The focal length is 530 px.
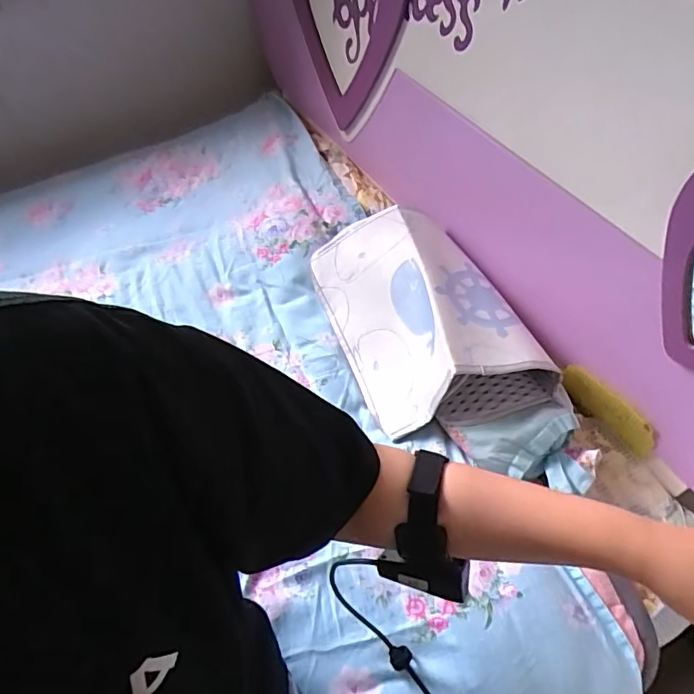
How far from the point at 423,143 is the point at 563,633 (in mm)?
725

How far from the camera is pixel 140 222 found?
1113 mm

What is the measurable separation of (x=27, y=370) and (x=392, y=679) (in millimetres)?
510

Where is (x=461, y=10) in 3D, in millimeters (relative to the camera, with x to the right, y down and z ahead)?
(142, -418, 656)

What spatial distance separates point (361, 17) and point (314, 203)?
0.307m

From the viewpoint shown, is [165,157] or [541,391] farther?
[165,157]

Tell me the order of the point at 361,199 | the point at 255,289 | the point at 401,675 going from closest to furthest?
1. the point at 401,675
2. the point at 255,289
3. the point at 361,199

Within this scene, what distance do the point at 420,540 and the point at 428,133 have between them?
67.8 centimetres

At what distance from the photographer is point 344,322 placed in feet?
2.608

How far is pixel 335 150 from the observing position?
108.1 centimetres

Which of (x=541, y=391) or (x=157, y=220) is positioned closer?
(x=541, y=391)

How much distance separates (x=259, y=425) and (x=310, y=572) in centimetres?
39.2

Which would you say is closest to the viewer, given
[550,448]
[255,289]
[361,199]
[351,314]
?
[550,448]

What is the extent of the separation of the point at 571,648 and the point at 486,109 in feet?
2.412

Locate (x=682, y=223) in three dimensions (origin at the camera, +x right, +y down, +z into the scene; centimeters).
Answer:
(30.7, -11.3, 48.3)

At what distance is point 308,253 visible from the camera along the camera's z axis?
87.2 centimetres

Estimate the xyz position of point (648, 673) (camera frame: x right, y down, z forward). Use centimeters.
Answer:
(32.4, 35.0, 56.6)

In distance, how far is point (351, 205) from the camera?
3.090 ft

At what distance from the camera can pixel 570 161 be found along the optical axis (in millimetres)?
918

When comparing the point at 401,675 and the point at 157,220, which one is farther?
the point at 157,220

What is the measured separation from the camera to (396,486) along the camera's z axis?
377mm

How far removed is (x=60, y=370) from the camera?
0.638 ft

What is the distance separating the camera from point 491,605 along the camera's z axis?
0.552 meters
